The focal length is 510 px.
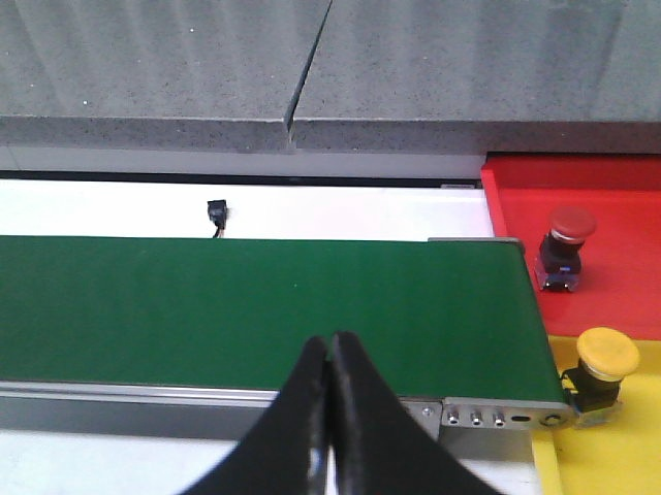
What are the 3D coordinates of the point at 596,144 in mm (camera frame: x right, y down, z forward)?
(280, -94, 534)

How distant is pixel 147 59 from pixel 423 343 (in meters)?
0.562

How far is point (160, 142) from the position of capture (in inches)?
23.31

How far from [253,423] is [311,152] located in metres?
0.327

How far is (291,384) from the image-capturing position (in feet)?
0.294

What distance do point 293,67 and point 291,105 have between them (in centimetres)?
10.3

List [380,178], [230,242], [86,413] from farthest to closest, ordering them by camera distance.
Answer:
[380,178] → [230,242] → [86,413]

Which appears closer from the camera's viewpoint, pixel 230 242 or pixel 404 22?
pixel 230 242

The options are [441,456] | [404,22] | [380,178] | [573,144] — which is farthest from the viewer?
[404,22]

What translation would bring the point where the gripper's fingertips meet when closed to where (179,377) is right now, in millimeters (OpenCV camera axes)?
(-103, 64, 229)

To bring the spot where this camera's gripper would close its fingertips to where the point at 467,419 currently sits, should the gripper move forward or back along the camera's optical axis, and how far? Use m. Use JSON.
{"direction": "forward", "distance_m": 0.208}

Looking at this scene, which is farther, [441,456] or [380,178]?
[380,178]

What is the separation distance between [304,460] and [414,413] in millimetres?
284

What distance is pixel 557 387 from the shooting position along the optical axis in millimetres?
327

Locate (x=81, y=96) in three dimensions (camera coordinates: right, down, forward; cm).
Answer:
(-29.7, -16.8, 61.9)

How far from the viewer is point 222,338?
0.368 meters

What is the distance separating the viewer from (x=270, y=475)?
0.209 ft

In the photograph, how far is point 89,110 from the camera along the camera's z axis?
0.590 metres

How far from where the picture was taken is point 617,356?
332 millimetres

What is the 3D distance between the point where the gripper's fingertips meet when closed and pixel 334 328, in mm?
256

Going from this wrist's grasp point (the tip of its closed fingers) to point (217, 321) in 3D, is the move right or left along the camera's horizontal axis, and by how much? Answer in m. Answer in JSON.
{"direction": "left", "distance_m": 0.085}

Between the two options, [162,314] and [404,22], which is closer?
[162,314]

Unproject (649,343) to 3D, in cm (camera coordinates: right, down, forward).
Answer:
(24.6, 8.3, 39.3)

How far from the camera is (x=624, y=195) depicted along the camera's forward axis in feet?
1.866

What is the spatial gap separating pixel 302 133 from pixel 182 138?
140 millimetres

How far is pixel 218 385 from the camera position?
1.115 ft

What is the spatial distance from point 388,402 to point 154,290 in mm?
356
